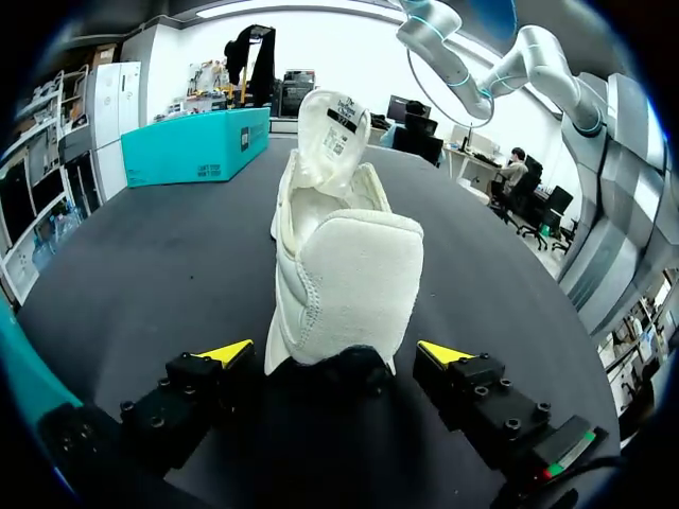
How far away from the viewer does the spot at pixel x=148, y=215 sit (m)? Digits only.
0.26
Along the viewing direction, how far away is the spot at pixel x=179, y=100 (m)? Digits only.
2.04
does the spot at pixel x=233, y=311 sit further than 0.07 m away from the lens
Return a boolean.
True
Say the depth of the spot at pixel x=290, y=105. Report lengths in m. Digits only.
2.13
So how far away from us is the spot at pixel x=456, y=115 in this picture (m)? Digits only.
2.50
Quick sanity check: the spot at pixel x=456, y=190 more than 0.25 m out from the camera? Return a boolean.
True
what is distance of the spot at pixel x=277, y=87 to the camera
Report lengths in m. Digits only.
1.95
